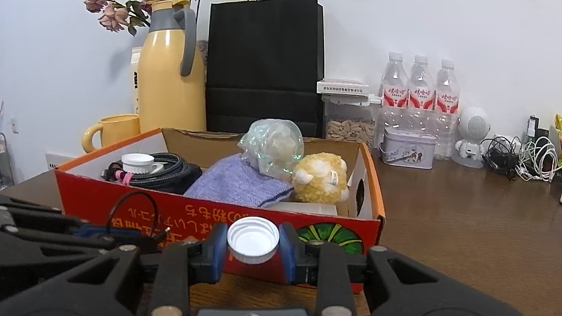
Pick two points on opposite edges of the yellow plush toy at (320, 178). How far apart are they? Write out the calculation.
Actual span ≈ 4.8 cm
Opposite edges: (320, 153), (320, 203)
Span in pixels = 203 - 153 = 50 px
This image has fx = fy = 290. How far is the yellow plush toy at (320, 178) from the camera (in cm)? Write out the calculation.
Distance from the camera = focal length · actual span / span in pixels = 290 · 4.8 / 50 = 27.8 cm
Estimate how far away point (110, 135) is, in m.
0.545
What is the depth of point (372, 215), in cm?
20.1
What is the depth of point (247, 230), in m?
0.139
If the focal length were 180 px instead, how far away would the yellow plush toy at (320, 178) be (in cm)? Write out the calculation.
Distance from the camera = focal length · actual span / span in pixels = 180 · 4.8 / 50 = 17.3 cm
